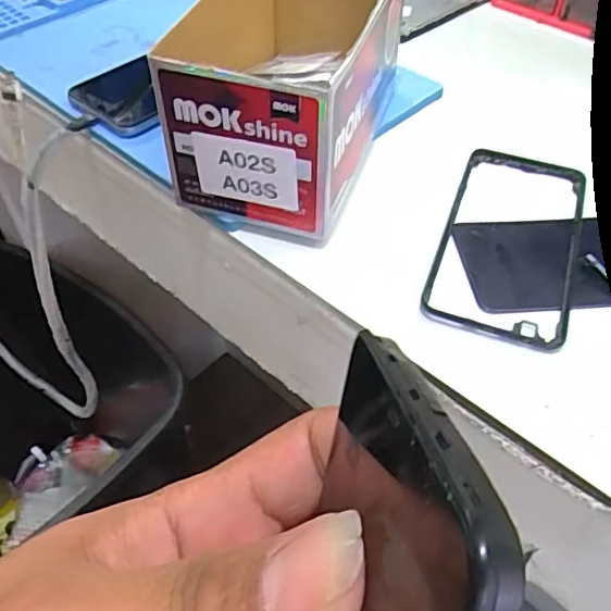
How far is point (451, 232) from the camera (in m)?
0.352
